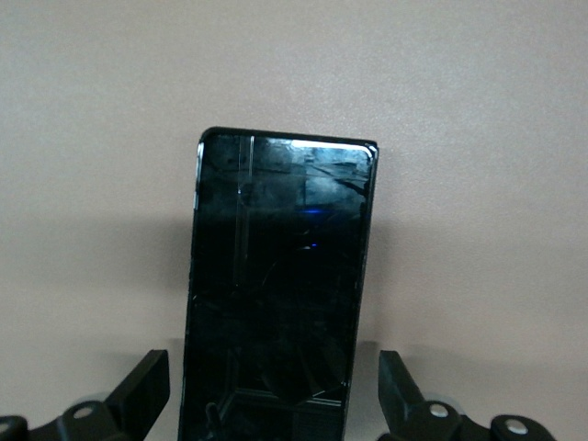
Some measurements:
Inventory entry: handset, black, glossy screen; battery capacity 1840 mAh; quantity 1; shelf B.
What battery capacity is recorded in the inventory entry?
1840 mAh
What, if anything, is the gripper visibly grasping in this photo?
The gripper does not appear to be grasping anything, as its fingers are open.
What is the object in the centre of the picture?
It appears to be a black phone with a glossy, reflective screen.
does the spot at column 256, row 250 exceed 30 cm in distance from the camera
no
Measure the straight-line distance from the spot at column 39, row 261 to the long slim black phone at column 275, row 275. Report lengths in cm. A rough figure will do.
11 cm
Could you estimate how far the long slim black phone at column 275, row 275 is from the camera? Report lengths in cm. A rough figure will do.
14 cm
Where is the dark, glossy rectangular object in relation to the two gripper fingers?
Between the two fingers
